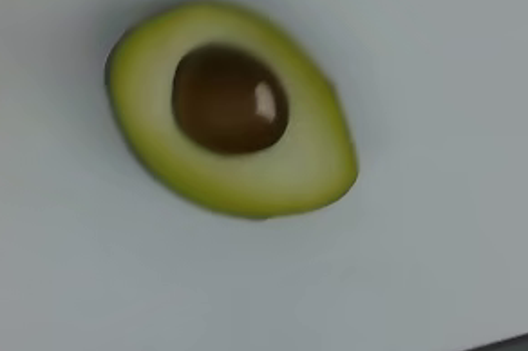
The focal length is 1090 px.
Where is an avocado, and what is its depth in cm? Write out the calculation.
Position in the image: (230, 114)
Opposite edges: (179, 6), (277, 215)
Size in pixels = sqrt((277 - 179)**2 + (215 - 6)**2) = 231 px
Actual size ~ 7.1 cm
Depth = focal length * actual size / size in pixels = 1090 * 7.1 / 231 = 33.5 cm
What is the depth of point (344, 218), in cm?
40.3
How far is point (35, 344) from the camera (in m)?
0.387
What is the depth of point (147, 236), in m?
0.391
